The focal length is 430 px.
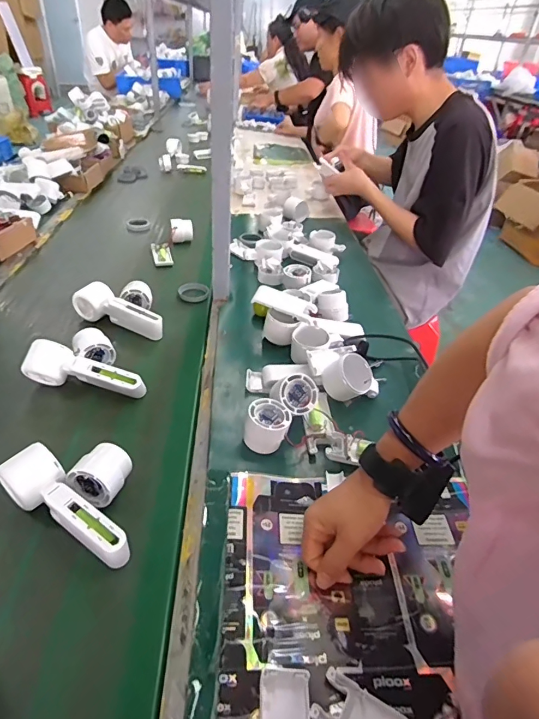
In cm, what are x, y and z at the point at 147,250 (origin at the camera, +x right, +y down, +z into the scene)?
(-28.8, -25.6, 100.1)

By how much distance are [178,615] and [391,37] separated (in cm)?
117.3

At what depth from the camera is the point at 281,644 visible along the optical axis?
0.370 metres

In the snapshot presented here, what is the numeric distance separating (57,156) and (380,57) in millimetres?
893

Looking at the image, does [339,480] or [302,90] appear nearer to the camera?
[339,480]

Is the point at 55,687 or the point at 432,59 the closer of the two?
the point at 55,687

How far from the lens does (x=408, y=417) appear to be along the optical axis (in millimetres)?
404

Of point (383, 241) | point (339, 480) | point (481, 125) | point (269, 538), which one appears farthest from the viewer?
point (383, 241)

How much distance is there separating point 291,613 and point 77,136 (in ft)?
4.752

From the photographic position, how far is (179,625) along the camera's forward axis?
0.376 meters

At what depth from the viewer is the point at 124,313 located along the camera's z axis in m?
0.715

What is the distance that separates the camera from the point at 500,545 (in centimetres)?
24.1

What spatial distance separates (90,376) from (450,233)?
903mm

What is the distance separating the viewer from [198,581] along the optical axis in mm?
404

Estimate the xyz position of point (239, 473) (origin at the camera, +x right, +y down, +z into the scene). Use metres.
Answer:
(-0.036, 0.134, 0.501)

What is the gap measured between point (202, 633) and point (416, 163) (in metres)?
1.180

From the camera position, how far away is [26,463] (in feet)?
1.474

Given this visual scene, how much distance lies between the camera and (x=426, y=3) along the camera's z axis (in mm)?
918

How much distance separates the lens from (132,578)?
423 mm

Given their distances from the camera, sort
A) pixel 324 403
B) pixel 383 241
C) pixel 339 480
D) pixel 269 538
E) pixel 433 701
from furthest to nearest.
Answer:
pixel 383 241, pixel 324 403, pixel 339 480, pixel 269 538, pixel 433 701

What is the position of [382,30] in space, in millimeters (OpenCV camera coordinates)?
(252, -737, 954)

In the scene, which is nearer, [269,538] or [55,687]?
[55,687]

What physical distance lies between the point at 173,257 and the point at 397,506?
2.415 feet
